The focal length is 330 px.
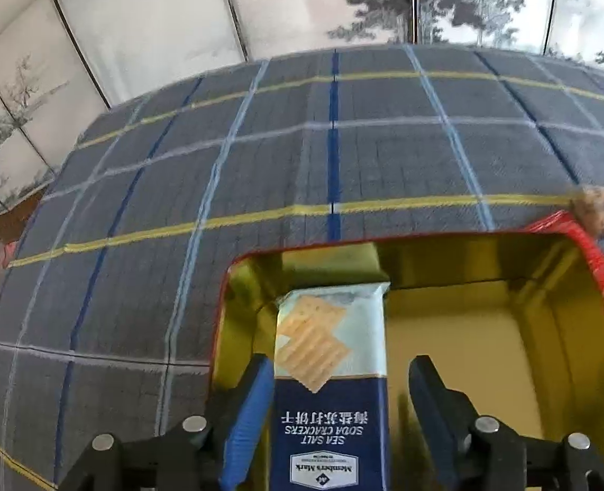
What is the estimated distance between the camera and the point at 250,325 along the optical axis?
0.522 feet

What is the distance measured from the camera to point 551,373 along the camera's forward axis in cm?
12.5

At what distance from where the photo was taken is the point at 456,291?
0.165 meters

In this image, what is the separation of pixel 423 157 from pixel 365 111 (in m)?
0.090

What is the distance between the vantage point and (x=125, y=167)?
0.336 metres

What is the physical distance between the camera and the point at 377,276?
16.4 cm

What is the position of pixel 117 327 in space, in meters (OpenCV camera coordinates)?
(-0.137, 0.056, 0.205)

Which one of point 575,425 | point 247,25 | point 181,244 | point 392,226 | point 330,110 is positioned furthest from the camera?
point 247,25

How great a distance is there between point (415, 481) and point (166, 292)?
0.192 m

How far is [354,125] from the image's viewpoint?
0.283 m

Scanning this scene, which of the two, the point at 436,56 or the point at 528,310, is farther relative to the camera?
the point at 436,56

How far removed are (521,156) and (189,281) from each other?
28.2cm

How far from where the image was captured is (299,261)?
156mm

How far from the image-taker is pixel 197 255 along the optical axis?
0.226 metres

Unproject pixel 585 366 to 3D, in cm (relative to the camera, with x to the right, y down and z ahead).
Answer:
(13.6, 5.6, 10.4)

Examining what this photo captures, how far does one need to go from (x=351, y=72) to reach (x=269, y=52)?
63.3 cm

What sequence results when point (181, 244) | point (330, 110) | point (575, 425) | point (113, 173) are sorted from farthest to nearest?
point (113, 173) → point (330, 110) → point (181, 244) → point (575, 425)

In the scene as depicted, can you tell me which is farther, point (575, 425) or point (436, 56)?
point (436, 56)

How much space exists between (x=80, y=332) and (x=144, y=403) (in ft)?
0.313

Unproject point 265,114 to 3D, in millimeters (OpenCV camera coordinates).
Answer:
(-42, -141, 329)

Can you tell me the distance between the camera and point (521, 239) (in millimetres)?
131

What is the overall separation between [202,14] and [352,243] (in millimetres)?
940

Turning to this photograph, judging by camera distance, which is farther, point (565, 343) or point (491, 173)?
point (491, 173)
